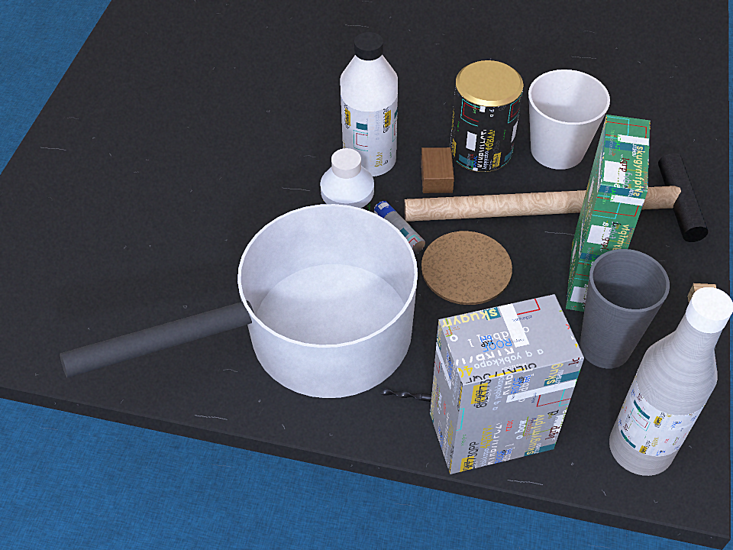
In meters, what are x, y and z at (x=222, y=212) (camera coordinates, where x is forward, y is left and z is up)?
(1.048, 0.163, 0.070)

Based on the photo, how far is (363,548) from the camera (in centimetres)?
168.5

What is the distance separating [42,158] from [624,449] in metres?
0.73

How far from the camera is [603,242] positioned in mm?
870

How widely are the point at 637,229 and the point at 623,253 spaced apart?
0.17m

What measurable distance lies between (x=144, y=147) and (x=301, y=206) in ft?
0.70

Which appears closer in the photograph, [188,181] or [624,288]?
[624,288]

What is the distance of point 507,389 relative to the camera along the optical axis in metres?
0.75

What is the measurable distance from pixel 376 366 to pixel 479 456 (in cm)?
12.7

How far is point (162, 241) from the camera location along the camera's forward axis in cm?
102.4

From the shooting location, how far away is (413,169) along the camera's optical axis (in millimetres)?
1085

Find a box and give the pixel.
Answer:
(502, 382)

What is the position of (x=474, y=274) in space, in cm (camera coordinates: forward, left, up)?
(98.7, -11.5, 0.0)

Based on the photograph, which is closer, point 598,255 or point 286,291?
point 598,255

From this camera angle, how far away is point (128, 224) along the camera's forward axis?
1.04 m

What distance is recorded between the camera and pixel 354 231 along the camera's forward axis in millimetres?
949

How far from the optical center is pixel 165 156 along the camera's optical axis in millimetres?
1102
